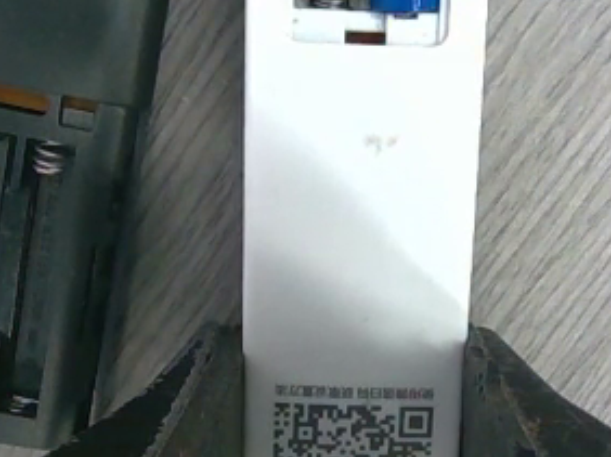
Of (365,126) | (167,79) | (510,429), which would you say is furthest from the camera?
(167,79)

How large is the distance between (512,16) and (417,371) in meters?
0.06

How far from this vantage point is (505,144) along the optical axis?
145 mm

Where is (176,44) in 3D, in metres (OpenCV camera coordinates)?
(-0.021, -0.031, 0.144)

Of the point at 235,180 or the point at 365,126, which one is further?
the point at 235,180

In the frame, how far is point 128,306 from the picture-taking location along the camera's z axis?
152 mm

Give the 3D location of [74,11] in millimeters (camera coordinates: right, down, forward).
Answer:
(-34, -32, 129)

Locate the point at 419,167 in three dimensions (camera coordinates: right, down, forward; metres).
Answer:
(0.017, -0.009, 0.125)

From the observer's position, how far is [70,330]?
0.468 ft

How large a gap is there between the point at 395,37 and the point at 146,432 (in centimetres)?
6.5

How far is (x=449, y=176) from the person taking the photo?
12.5 cm

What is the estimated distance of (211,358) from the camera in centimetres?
12.2

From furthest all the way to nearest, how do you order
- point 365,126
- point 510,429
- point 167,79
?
point 167,79 > point 365,126 > point 510,429

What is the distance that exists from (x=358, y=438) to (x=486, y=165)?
51 millimetres

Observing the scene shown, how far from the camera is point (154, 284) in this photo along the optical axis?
5.95 inches

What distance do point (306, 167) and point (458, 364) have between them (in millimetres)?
38

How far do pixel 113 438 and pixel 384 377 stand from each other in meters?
0.05

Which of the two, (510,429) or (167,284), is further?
(167,284)

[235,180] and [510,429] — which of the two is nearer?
[510,429]

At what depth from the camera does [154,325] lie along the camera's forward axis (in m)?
0.15

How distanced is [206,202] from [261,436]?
4.1cm

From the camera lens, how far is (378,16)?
0.406 ft

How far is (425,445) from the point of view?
5.20 inches
